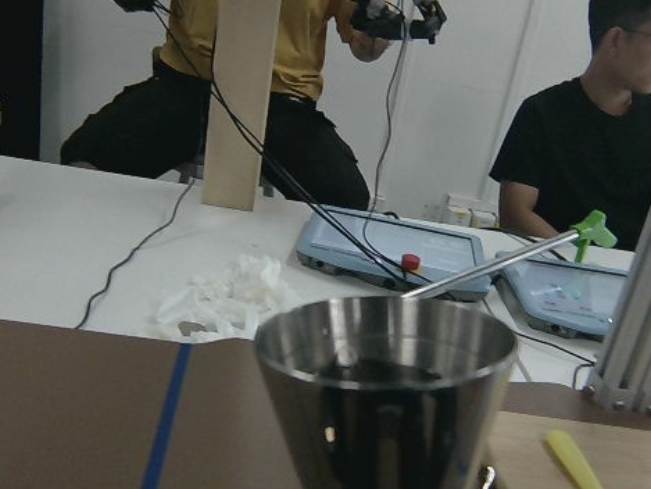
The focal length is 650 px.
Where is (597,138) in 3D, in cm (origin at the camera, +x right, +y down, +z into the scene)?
(64.4, -25.2, 151.3)

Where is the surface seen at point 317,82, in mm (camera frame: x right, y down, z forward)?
(-19, -378, 1494)

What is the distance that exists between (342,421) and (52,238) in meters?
0.962

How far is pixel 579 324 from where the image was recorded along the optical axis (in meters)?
0.896

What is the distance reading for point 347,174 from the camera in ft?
4.819

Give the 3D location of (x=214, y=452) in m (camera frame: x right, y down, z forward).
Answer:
(-0.080, 0.150, 0.475)

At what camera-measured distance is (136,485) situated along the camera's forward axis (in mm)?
432

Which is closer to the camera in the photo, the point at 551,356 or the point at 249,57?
the point at 551,356

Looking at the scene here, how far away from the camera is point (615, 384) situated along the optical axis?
0.621 meters

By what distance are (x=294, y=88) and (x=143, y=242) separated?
0.611 meters

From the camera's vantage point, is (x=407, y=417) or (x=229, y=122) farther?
(x=229, y=122)

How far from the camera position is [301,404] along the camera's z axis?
11.0cm

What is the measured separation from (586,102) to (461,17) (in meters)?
0.897

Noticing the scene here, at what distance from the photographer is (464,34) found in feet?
7.497

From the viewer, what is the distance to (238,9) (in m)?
0.954

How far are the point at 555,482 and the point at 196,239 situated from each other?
0.694m

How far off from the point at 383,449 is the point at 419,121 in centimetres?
236.5

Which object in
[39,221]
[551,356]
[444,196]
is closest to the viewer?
[551,356]

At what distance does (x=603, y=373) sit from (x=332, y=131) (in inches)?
39.73

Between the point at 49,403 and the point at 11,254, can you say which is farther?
the point at 11,254

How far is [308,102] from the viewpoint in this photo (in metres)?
1.496

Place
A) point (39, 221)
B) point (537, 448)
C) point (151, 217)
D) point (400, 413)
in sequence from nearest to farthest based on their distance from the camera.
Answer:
1. point (400, 413)
2. point (537, 448)
3. point (39, 221)
4. point (151, 217)

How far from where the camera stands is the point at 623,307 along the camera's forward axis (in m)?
0.608
